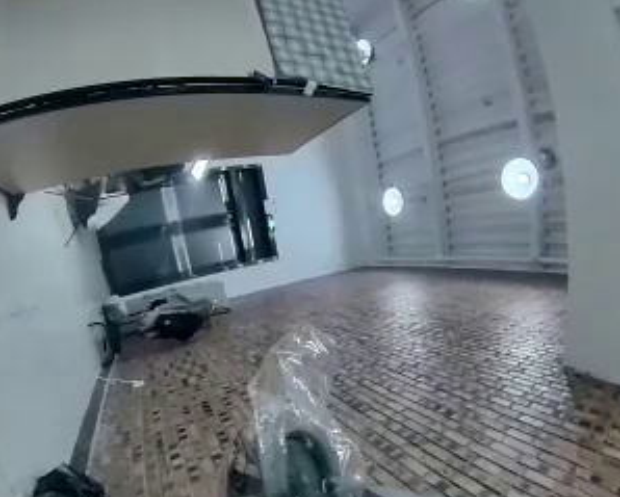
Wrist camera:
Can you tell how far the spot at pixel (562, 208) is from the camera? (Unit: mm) 3845 mm.
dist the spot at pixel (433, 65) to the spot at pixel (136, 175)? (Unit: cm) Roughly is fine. 516 cm.
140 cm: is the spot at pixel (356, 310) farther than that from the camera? Yes.
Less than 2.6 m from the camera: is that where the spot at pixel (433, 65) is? No.
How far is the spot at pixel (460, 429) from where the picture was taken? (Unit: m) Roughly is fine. 1.06 m.
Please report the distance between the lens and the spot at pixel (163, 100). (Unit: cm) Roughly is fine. 112 cm.
